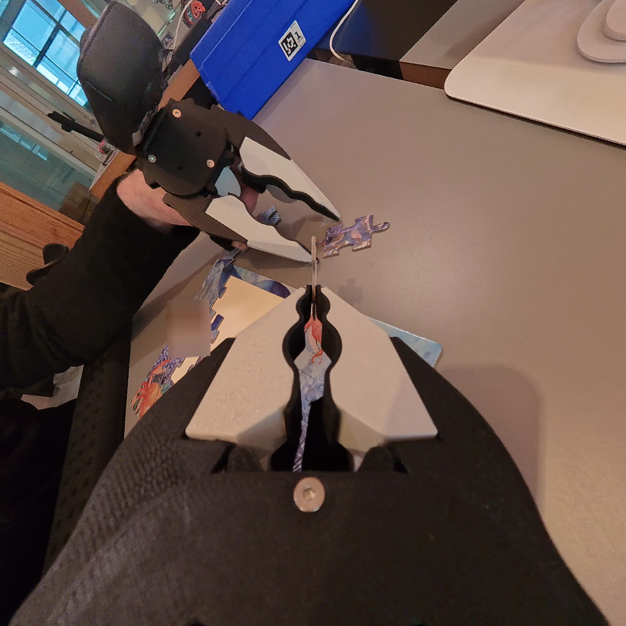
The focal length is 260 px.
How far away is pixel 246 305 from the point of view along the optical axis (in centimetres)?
28.2

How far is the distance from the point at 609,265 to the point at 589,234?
0.79 inches

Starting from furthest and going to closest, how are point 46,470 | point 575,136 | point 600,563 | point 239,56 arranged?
point 239,56 → point 46,470 → point 575,136 → point 600,563

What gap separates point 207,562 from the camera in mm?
41

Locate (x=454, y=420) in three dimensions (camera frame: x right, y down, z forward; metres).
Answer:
(0.036, 0.028, 0.067)

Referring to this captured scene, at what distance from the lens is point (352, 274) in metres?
0.219

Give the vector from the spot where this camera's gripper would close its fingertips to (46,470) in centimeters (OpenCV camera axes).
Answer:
(-32.8, 20.9, 17.0)

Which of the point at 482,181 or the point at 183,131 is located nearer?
the point at 482,181

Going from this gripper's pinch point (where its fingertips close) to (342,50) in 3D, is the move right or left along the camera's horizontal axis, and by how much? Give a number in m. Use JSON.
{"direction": "right", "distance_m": 0.043}

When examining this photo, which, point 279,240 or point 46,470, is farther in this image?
point 46,470

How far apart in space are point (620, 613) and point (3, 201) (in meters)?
1.084

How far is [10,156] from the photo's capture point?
122.72 inches

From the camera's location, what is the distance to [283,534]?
0.146ft

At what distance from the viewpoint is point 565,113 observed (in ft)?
0.552

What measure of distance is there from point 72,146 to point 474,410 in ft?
17.733

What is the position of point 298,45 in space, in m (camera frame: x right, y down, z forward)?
(-0.024, -0.453, 0.445)

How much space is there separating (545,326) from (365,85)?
344 millimetres

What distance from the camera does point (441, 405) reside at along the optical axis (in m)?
0.071

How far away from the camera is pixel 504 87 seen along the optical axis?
0.201 m

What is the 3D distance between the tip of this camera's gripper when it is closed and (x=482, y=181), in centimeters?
14.7

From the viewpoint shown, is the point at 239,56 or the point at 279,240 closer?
the point at 279,240

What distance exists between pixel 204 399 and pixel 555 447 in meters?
0.149

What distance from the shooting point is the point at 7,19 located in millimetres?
3599

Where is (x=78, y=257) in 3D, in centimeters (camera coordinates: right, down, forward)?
(-28.5, -6.8, 31.9)

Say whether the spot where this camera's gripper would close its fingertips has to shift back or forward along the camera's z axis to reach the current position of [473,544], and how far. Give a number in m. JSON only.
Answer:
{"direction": "back", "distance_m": 0.109}

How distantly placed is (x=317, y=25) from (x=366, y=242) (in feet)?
1.545

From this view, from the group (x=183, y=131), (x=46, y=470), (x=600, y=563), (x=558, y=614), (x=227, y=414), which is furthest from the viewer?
(x=46, y=470)
